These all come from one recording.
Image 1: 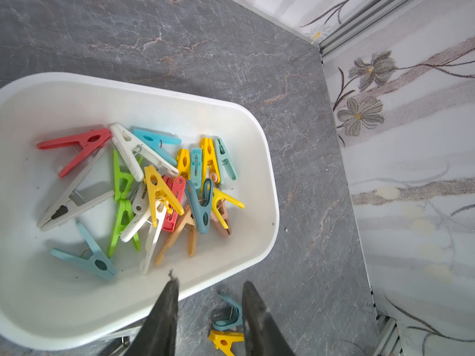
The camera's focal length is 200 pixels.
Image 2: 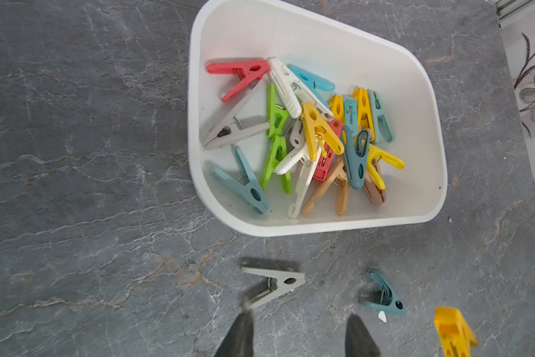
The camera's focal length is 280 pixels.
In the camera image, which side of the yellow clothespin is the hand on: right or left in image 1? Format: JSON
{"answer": "right"}
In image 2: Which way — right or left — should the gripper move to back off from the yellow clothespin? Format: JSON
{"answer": "left"}
